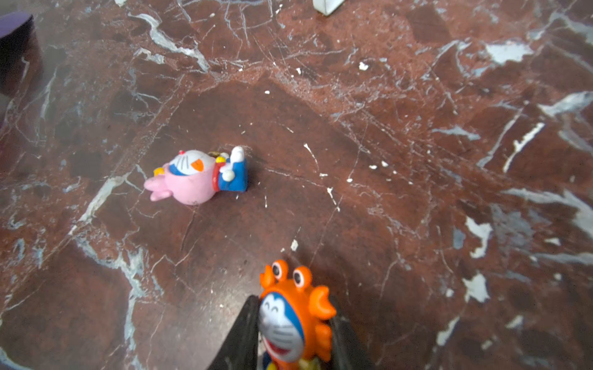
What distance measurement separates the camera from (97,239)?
0.454 feet

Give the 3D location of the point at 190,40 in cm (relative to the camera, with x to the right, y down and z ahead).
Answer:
(-8.3, -11.6, 17.6)

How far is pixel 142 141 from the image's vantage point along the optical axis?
6.10 inches

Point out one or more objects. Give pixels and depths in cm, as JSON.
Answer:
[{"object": "tiny orange figurine", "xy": [293, 320], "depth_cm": 7.5}]

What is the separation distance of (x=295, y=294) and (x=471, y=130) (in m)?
0.12

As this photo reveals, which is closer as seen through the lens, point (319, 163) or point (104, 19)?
point (319, 163)

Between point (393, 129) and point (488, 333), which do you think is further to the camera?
point (393, 129)

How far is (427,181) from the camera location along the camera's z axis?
10.8 cm

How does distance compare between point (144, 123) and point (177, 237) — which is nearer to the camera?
point (177, 237)

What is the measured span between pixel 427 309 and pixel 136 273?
0.516ft

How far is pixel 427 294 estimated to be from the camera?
0.311 feet

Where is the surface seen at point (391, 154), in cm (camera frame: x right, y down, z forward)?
(5.7, -1.6, 11.6)

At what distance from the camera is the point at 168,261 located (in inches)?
4.89

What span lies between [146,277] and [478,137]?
7.85 inches

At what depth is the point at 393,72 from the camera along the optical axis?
130 mm

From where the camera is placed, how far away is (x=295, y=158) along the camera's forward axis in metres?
0.13

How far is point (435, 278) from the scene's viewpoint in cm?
9.6
